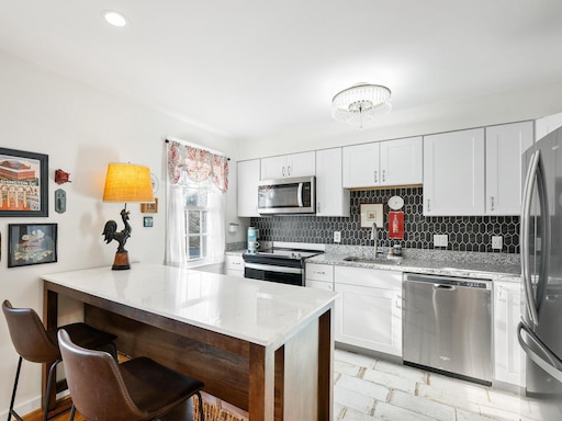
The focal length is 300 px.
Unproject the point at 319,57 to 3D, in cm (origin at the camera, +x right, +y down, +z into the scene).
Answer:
(26, -105, 209)

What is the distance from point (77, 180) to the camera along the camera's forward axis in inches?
86.4

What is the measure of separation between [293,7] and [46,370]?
2.81 m

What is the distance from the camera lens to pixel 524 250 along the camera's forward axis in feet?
5.52

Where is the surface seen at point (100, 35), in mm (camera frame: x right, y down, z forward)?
(-1098, -1058, 1735)

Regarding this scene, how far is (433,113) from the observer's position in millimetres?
3027

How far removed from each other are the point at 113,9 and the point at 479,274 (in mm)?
3059

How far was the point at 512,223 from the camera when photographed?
2894mm

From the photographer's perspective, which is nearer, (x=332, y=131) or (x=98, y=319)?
(x=98, y=319)

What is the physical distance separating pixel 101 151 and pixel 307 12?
6.18ft

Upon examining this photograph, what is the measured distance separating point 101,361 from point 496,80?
320 centimetres

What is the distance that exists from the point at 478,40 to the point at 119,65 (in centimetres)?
237

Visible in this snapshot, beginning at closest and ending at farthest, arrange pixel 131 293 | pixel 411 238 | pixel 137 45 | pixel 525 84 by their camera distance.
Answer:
1. pixel 131 293
2. pixel 137 45
3. pixel 525 84
4. pixel 411 238

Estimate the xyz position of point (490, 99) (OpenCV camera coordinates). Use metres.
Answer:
(1.83, -0.98, 2.81)

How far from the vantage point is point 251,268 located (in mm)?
3472

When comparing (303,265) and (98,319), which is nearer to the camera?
(98,319)

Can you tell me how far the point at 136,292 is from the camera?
5.21 ft

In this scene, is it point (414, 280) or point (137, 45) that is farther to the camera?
point (414, 280)

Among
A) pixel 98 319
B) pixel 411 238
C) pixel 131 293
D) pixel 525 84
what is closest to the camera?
pixel 131 293

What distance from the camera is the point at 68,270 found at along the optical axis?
6.95 ft

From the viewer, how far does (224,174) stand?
3.81 meters

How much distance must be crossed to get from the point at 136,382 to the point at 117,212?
1618 millimetres

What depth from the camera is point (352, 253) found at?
3.60m
